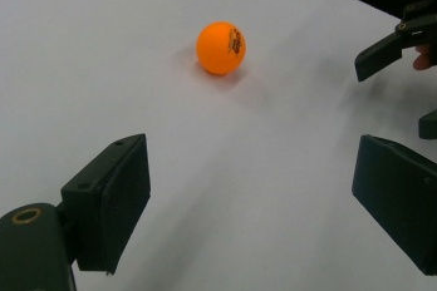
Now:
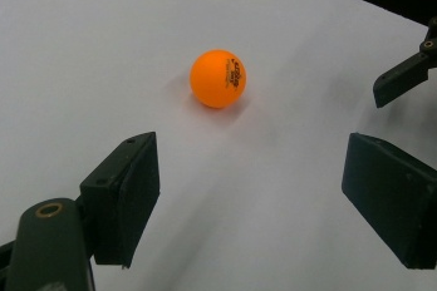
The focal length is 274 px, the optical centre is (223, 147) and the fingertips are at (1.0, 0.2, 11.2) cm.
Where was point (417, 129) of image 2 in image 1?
[395, 105]
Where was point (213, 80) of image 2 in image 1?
[217, 48]
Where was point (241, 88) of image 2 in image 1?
[242, 55]
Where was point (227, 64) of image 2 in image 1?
[230, 33]
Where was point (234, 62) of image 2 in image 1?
[236, 31]
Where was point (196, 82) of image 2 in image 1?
[202, 50]
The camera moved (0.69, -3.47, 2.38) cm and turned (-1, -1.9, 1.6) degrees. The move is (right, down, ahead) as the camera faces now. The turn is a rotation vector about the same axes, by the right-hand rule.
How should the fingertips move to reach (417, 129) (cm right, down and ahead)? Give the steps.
Same point in image 1: (395, 105)
Lens distortion: small
Corrected for the turn = (395, 105) rotated by (1, 1.9, -1.6) degrees = (407, 94)
Parallax in y = 94 - 129 = -35 px
Pixels from centre = 94 - 147 = -53 px
Depth = (focal length * move down - pixels from centre * move ahead) / parallax = (274 * (-3.47) - (-53) * 2.38) / (-35) = (-950.78 - (-126.14)) / (-35) = -824.64 / (-35) = 23.6 cm
Right of the camera: about 16.9 cm
Down from the camera: about -1.5 cm
From the fingertips = (right, down, depth) - fingertips = (16.9, -1.5, 23.6) - (1.0, 0.2, 11.2) = (15.9, -1.7, 12.4) cm
Between the fingers? no
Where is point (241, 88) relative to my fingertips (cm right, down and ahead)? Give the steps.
Same point in image 1: (242, 55)
Lens distortion: small
Corrected for the turn = (242, 55) rotated by (1, 1.9, -1.6) degrees = (249, 49)
Parallax in y = 49 - 88 = -39 px
Pixels from centre = 49 - 147 = -98 px
Depth = (focal length * move down - pixels from centre * move ahead) / parallax = (274 * (-3.47) - (-98) * 2.38) / (-39) = (-950.78 - (-233.24)) / (-39) = -717.54 / (-39) = 18.4 cm
Right of the camera = (x - centre x) * depth / focal length = (241 - 223) * 18.4 / 274 = 1.2 cm
Down from the camera = (y - centre y) * depth / focal length = (88 - 147) * 18.4 / 274 = -4.0 cm
From the fingertips = (right, down, depth) - fingertips = (1.2, -4.0, 18.4) - (1.0, 0.2, 11.2) = (0.2, -4.2, 7.2) cm
Between the fingers? no
